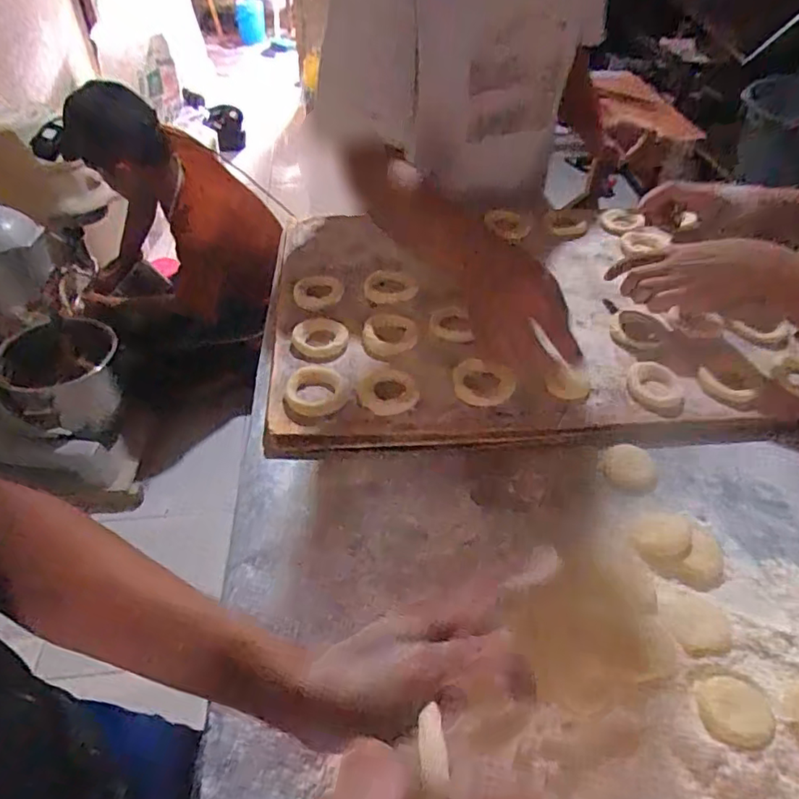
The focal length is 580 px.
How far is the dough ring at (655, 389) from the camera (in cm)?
62.5
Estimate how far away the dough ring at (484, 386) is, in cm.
59.8
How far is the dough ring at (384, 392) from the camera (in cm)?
59.1
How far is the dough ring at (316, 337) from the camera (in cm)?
64.4
